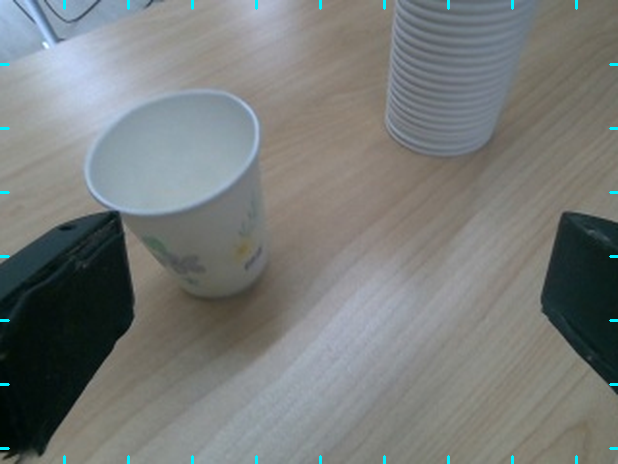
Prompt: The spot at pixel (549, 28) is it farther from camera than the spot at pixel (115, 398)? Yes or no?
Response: Yes.

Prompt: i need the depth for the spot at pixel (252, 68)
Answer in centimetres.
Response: 34.9 cm.

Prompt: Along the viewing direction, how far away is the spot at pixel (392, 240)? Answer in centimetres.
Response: 22.9 cm.

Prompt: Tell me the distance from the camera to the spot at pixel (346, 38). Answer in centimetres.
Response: 36.8 cm.

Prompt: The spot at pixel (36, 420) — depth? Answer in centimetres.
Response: 6.2 cm.

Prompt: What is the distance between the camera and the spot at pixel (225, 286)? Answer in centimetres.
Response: 20.6 cm.

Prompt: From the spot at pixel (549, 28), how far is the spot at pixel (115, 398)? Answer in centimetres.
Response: 41.9 cm.

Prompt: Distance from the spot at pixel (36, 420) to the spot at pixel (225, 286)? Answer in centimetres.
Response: 14.4 cm.

